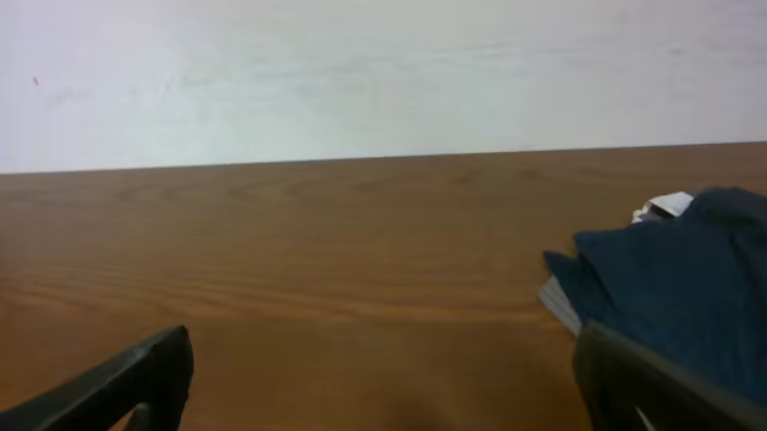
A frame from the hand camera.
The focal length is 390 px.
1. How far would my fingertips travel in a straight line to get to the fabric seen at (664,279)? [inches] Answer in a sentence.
From the fingertips, the distance to the fabric comes to 11.5 inches.
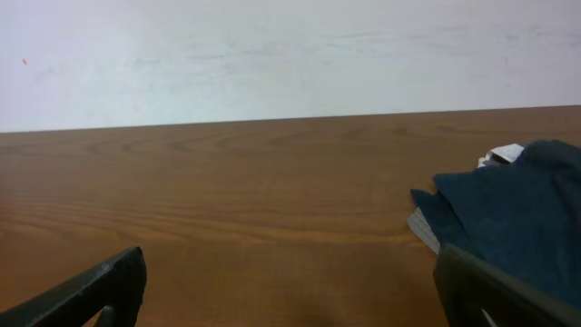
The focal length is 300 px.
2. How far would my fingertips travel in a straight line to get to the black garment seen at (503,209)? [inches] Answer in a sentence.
From the fingertips, the distance to the black garment comes to 11.5 inches.
